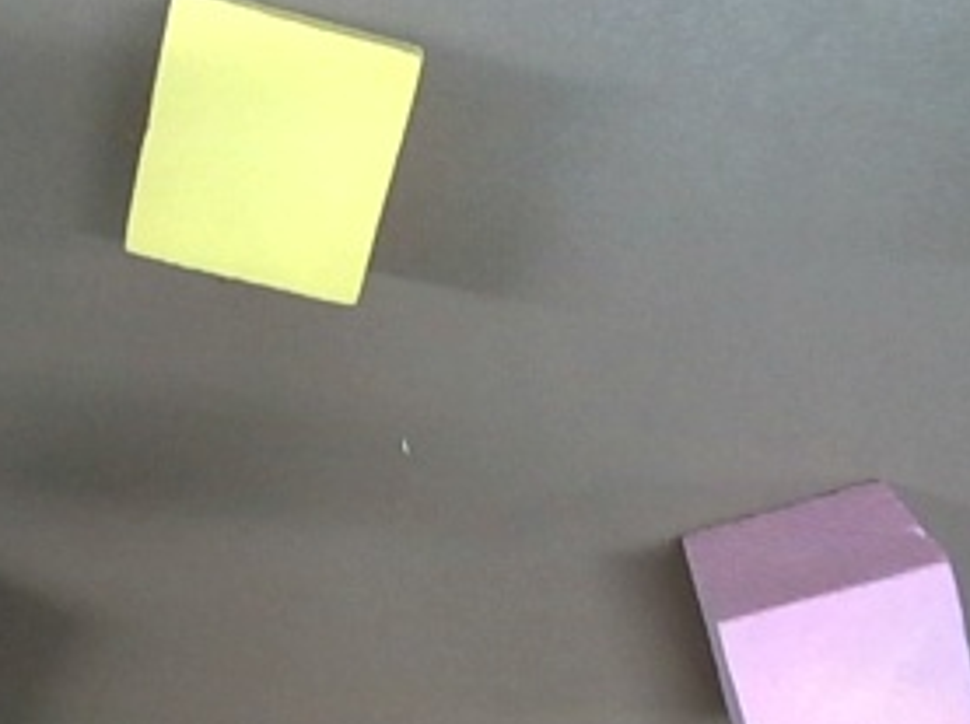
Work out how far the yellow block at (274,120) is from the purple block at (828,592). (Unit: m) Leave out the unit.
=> 0.181
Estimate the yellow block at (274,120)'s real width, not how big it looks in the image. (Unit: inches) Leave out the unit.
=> 2.2
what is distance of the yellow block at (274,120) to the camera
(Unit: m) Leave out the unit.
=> 0.310
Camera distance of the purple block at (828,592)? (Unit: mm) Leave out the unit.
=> 343
